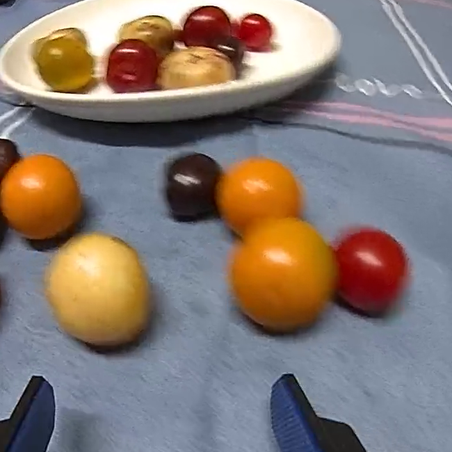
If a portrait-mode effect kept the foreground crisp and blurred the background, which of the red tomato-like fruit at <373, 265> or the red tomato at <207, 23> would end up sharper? the red tomato-like fruit
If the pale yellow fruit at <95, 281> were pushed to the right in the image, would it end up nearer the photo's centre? yes
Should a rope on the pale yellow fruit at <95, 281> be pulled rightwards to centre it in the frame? yes
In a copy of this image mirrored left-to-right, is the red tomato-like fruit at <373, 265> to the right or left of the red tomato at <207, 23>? left
